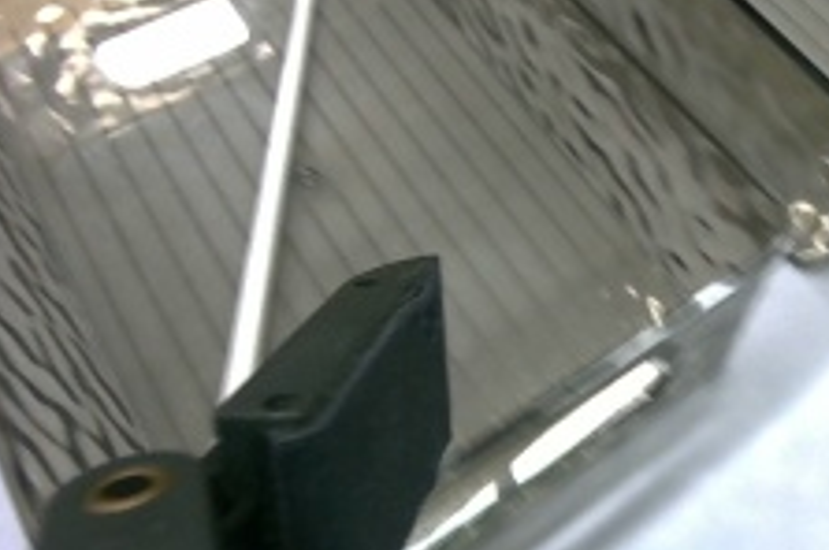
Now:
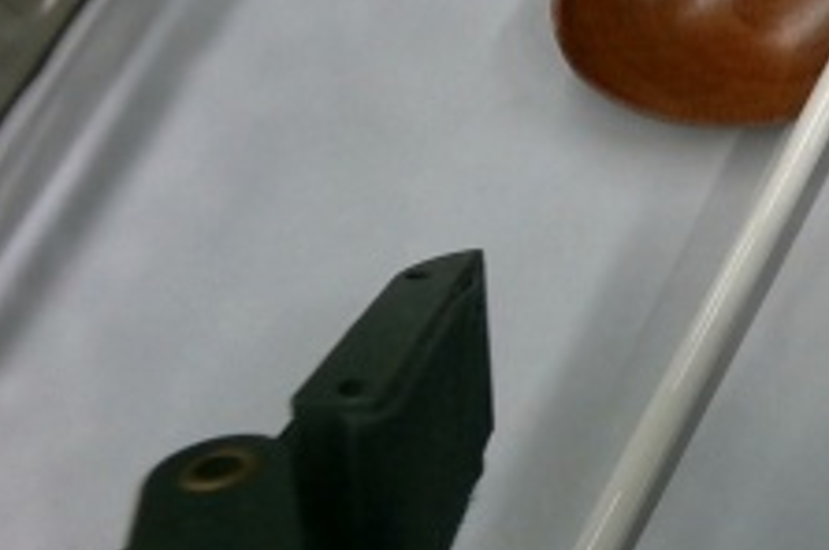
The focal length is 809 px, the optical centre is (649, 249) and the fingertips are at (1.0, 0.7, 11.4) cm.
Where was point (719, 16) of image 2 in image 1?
out of view
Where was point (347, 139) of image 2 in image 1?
out of view
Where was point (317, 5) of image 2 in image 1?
[787, 471]
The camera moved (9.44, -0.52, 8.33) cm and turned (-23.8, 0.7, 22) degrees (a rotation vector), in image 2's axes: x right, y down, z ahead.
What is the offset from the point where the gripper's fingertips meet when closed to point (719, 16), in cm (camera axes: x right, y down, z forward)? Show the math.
In image 1: out of view, so can't triangulate
Depth ≈ 12.6 cm
Right of the camera = (x − centre x) × depth / focal length = (719 − 649) × 12.6 / 809 = 1.1 cm
Down from the camera = (y − centre y) × depth / focal length = (16 − 249) × 12.6 / 809 = -3.6 cm
Offset = (right, down, depth) − fingertips = (1.1, -3.6, 12.6) − (1.0, 0.7, 11.4) = (0.1, -4.3, 1.2) cm
Is that point where the fingertips would close? no
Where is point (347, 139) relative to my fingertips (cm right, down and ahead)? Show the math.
In image 1: out of view, so can't triangulate
Depth ≈ 14.4 cm
Right of the camera = (x − centre x) × depth / focal length = (347 − 649) × 14.4 / 809 = -5.4 cm
Down from the camera = (y − centre y) × depth / focal length = (139 − 249) × 14.4 / 809 = -2.0 cm
Offset = (right, down, depth) − fingertips = (-5.4, -2.0, 14.4) − (1.0, 0.7, 11.4) = (-6.4, -2.7, 3.0) cm
Is that point where the fingertips would close? no
